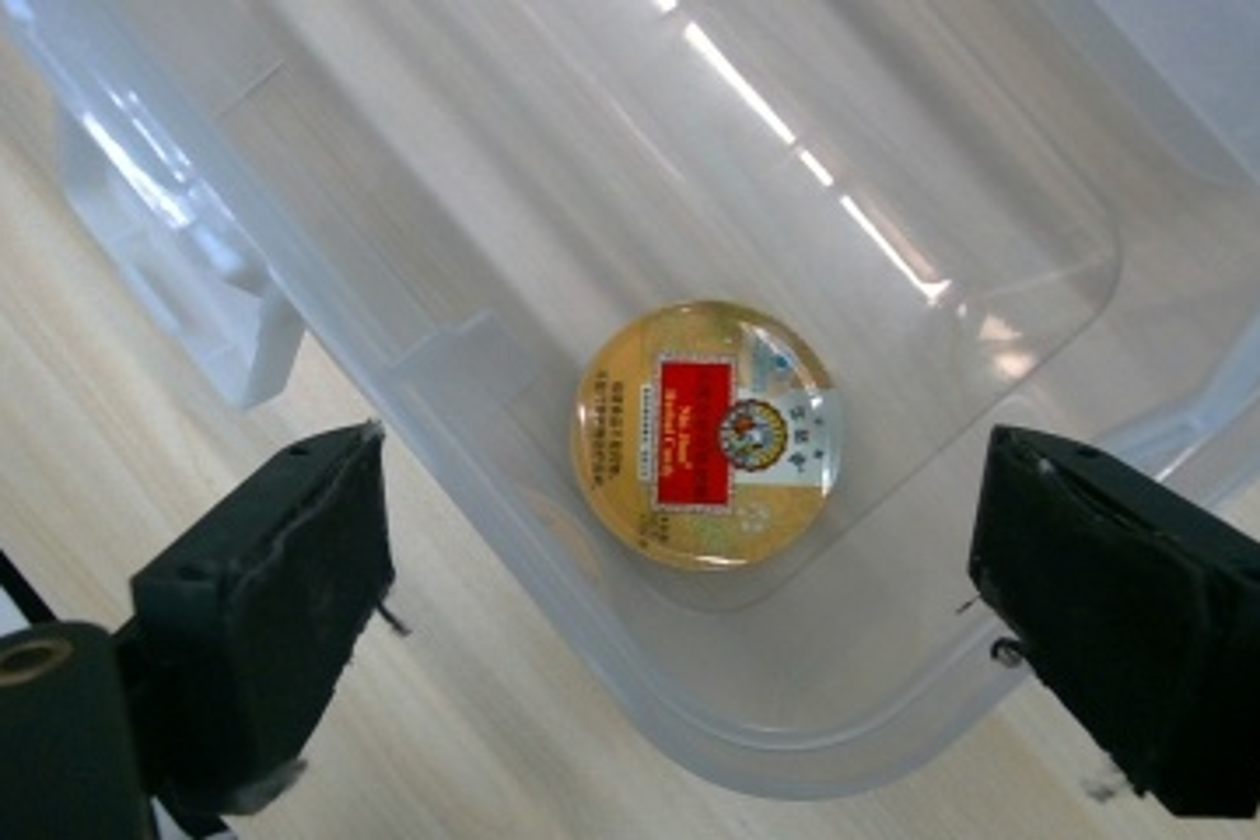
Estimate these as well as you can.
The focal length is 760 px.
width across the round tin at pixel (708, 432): 67 mm
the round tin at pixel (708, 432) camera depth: 195 mm
